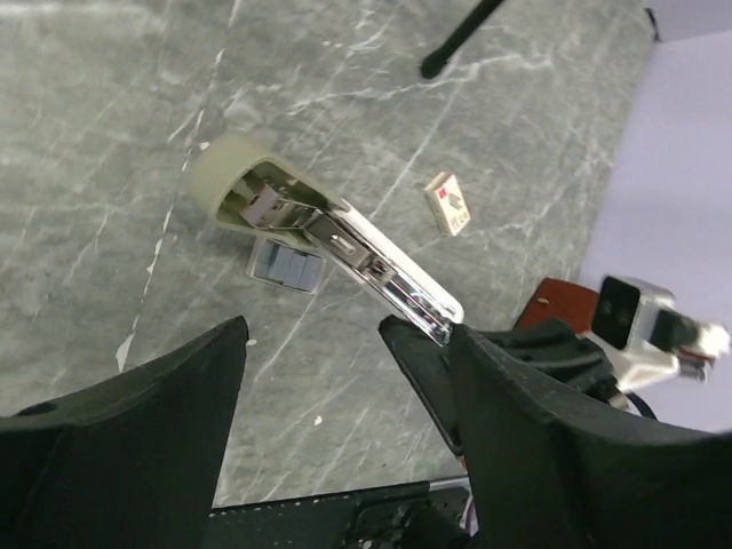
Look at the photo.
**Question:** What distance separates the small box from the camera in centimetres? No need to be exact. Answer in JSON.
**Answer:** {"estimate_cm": 42}

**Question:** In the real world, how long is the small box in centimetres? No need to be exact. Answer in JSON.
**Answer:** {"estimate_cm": 6}

